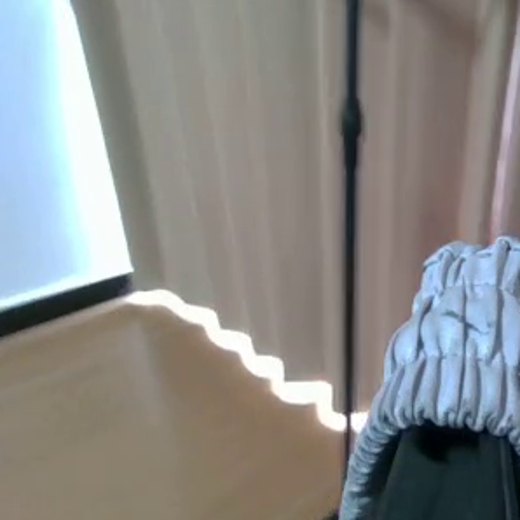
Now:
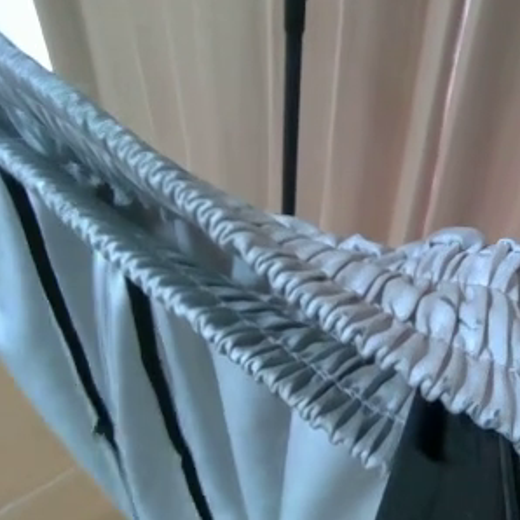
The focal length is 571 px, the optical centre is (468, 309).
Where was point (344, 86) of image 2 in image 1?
[396, 215]
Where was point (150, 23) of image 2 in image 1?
[218, 186]
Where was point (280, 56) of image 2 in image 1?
[336, 197]
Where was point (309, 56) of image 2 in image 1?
[364, 193]
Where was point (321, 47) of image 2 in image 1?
[375, 184]
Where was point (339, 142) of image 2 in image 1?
[394, 266]
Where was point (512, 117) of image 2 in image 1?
out of view
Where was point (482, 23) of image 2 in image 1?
out of view
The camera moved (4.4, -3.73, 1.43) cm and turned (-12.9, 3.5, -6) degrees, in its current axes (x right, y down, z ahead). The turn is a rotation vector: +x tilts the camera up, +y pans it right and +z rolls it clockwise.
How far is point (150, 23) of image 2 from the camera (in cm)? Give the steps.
Match in image 1: (218, 186)
Lens distortion: too large to triangulate
Depth: about 109.5 cm
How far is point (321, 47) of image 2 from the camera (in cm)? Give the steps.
Match in image 1: (375, 184)
Lens distortion: small
With the camera's turn undone = (375, 184) rotated by (12.9, -3.5, 6) degrees = (352, 25)
Disparity in x = 352 - 321 = 31 px
Pixels from centre = 352 - 468 = -116 px
Depth = (focal length * move right - pixels from centre * move ahead) / disparity = (571 * 4.4 - (-116) * 1.43) / 31 = (2512.4 - (-165.88)) / 31 = 2678.28 / 31 = 86.4 cm
